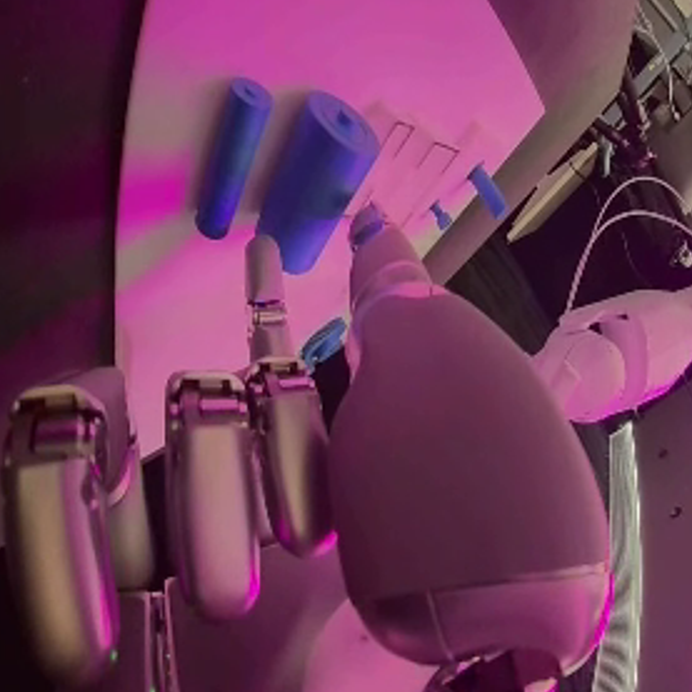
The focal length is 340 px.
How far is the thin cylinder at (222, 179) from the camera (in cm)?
10.3
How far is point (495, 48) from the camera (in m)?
0.160
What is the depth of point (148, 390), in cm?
20.8
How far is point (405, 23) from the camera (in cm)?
11.4
